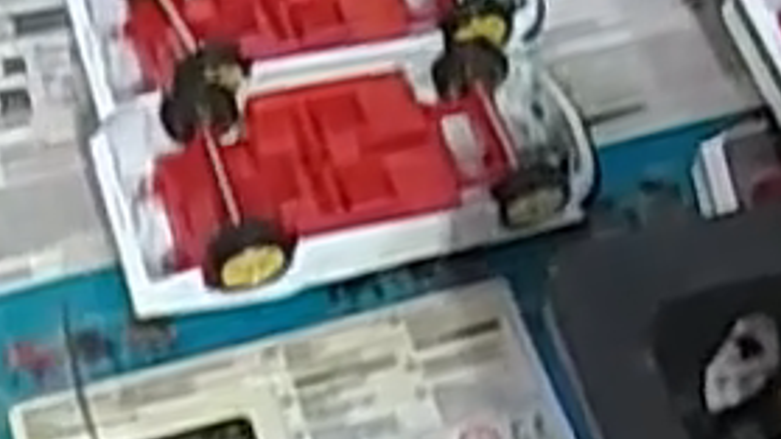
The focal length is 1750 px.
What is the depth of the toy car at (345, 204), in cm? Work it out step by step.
Endpoints: (106, 221), (587, 131)
True size ≈ 13.1 cm
Size in pixels = √((587 − 106)² + (221 − 131)²) = 489 px
Depth = focal length × true size / size in pixels = 1750 × 13.1 / 489 = 46.9 cm
